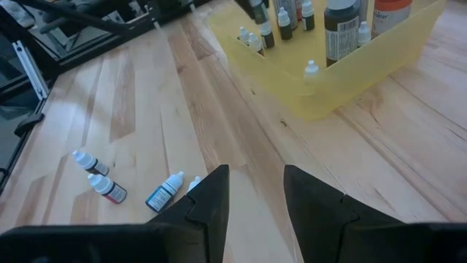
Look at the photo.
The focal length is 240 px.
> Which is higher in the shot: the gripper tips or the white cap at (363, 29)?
the white cap at (363, 29)
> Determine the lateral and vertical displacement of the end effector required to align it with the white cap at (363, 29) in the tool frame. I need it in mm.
133 mm to the right; 71 mm up
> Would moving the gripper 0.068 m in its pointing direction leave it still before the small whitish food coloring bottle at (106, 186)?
yes
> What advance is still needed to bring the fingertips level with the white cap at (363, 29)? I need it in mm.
~192 mm
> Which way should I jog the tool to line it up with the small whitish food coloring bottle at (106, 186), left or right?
left
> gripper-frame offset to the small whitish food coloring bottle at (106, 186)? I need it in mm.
150 mm to the left; 88 mm down; 122 mm forward
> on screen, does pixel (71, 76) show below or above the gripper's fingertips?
above
